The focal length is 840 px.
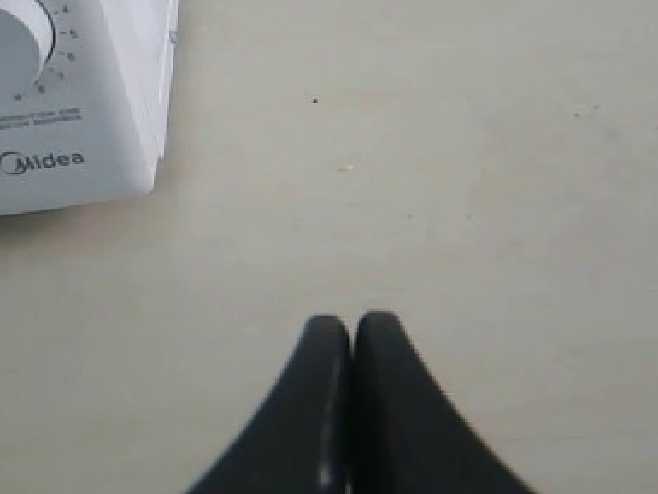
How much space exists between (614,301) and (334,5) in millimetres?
304

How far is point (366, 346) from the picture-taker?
107mm

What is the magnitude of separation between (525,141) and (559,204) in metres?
0.052

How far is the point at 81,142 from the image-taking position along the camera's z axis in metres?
0.364

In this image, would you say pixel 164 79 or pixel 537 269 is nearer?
pixel 537 269

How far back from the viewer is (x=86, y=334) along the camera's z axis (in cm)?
35.9

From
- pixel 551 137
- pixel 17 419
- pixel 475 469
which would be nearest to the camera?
pixel 475 469

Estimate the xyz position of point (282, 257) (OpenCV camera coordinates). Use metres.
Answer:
(-0.021, 0.004, 0.380)

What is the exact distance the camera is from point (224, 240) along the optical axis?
0.393m

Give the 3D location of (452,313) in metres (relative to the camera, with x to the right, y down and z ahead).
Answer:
(0.050, 0.027, 0.346)

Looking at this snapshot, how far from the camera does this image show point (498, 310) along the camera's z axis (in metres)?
0.345

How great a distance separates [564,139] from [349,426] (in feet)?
1.149

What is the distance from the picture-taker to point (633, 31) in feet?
1.614

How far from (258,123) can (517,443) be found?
23.3 centimetres

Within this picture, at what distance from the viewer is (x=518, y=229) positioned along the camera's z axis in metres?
0.377

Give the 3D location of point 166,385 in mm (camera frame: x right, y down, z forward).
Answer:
(-62, 52, 335)

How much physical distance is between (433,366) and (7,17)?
20.4 cm

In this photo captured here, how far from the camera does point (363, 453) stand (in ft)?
0.327

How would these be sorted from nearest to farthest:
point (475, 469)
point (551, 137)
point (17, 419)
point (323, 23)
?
point (475, 469), point (17, 419), point (551, 137), point (323, 23)

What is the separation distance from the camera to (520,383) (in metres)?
0.318

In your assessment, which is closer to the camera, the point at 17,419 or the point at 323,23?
the point at 17,419

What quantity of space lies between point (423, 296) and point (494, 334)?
0.035 metres

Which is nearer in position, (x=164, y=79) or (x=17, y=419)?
(x=17, y=419)
